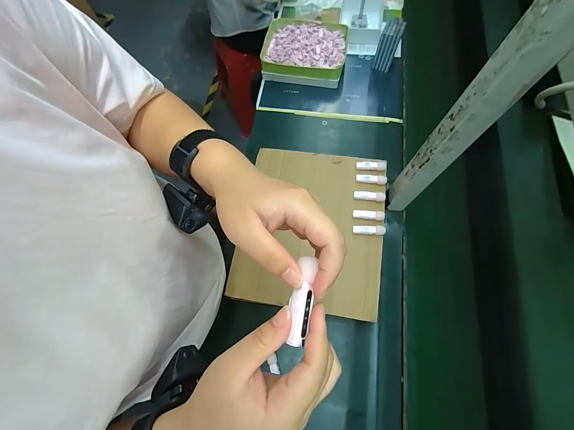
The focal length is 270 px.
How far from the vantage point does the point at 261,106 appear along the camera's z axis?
0.78 m

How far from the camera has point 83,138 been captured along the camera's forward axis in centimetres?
19.5

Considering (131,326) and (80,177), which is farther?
(131,326)

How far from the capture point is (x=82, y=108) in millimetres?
213

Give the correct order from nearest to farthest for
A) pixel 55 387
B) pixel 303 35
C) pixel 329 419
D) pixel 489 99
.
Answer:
pixel 55 387 < pixel 489 99 < pixel 329 419 < pixel 303 35

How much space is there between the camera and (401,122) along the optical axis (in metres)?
0.73

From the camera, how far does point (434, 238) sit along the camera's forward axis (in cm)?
72.2

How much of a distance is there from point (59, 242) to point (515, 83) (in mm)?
439

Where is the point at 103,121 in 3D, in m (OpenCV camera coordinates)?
(-0.164, -0.084, 0.242)

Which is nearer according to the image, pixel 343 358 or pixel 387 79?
pixel 343 358

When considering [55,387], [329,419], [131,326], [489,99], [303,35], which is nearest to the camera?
[55,387]

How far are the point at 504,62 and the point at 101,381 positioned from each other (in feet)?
1.53

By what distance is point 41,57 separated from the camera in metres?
0.18

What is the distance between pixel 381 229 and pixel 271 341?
0.42m

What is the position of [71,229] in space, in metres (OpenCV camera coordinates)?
(-0.147, 0.010, 0.184)

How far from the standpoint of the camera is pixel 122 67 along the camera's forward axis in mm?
265

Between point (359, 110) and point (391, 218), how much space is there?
326 mm

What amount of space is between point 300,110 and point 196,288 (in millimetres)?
612

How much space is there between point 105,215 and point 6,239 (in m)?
0.06

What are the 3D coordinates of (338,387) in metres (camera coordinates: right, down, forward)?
(0.101, 0.338, 0.529)

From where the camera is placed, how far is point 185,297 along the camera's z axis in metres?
0.28

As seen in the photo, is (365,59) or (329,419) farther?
(365,59)

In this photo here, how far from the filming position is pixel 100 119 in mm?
237
